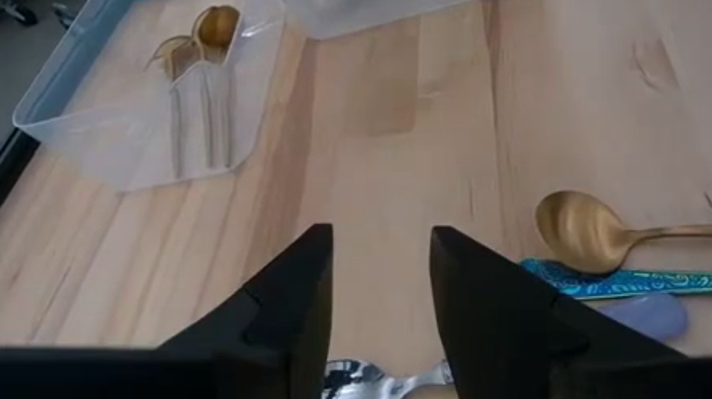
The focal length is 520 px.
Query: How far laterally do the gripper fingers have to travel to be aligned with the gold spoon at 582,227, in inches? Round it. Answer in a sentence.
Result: The left/right gap between the gripper fingers and the gold spoon at 582,227 measures 4 inches to the right.
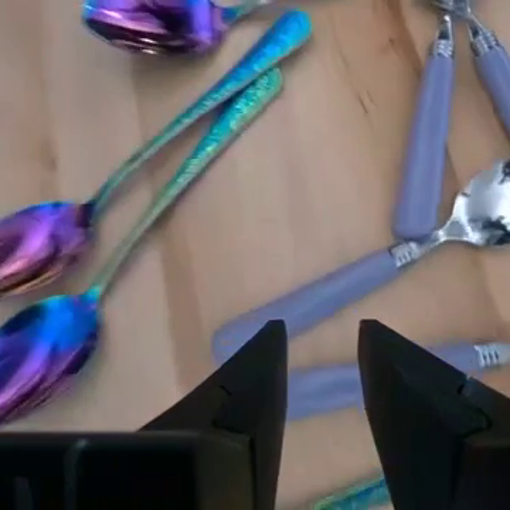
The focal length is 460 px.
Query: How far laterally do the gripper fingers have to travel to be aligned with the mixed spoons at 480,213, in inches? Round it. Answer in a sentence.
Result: The left/right gap between the gripper fingers and the mixed spoons at 480,213 measures 3 inches to the right.
